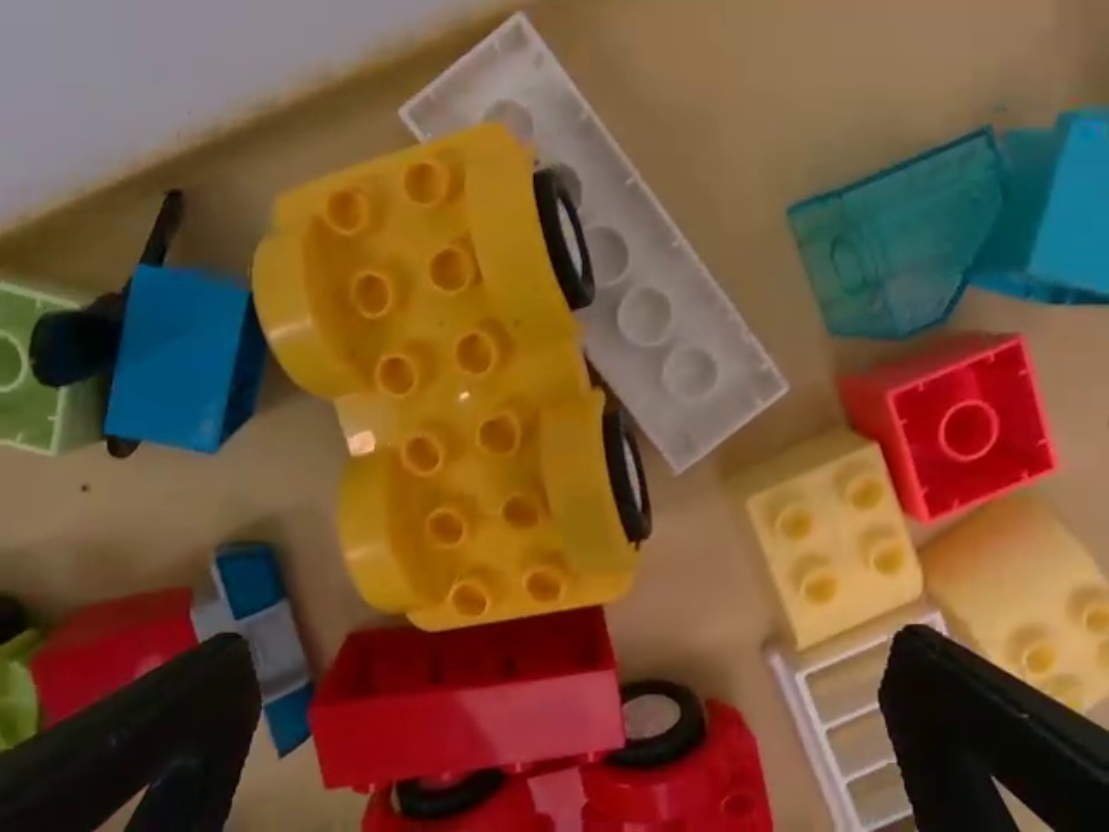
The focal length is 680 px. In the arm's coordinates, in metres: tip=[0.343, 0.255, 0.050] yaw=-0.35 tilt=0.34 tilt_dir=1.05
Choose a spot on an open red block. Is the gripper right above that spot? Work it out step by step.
Open red block: at (466, 702)
Going straight down, the gripper lands at: (559, 568)
Error right in the picture ≈ -0.020 m
Error up in the picture ≈ -0.030 m
Picture right, in the arm's axes = (cos(yaw), sin(yaw)) = (cos(-0.35), sin(-0.35)) = (0.939, -0.343)
Picture up, in the arm's axes = (-sin(yaw), cos(yaw)) = (0.343, 0.939)
Move = error right * picture right + error up * picture up = -0.020 * (0.939, -0.343) + (-0.030) * (0.343, 0.939) = (-0.029, -0.021) m
Target = tip + move = (0.343, 0.255) + (-0.029, -0.021) = (0.314, 0.234) m
Length of the move = sqrt((-0.029)^2 + (-0.021)^2) = 0.036 m
Lined up (within 0.02 m)? 0.036 >= 0.02, so no
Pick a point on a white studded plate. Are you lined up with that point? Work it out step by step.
White studded plate: at (645, 312)
Going straight down, the gripper lands at: (559, 568)
Error right in the picture ≈ 0.021 m
Error up in the picture ≈ 0.051 m
Picture right, in the arm's axes = (cos(yaw), sin(yaw)) = (cos(-0.35), sin(-0.35)) = (0.939, -0.343)
Picture up, in the arm's axes = (-sin(yaw), cos(yaw)) = (0.343, 0.939)
Move = error right * picture right + error up * picture up = 0.021 * (0.939, -0.343) + 0.051 * (0.343, 0.939) = (0.037, 0.041) m
Target = tip + move = (0.343, 0.255) + (0.037, 0.041) = (0.380, 0.296) m
Length of the move = sqrt(0.037^2 + 0.041^2) = 0.055 m
Lined up (within 0.02 m)? 0.055 >= 0.02, so no
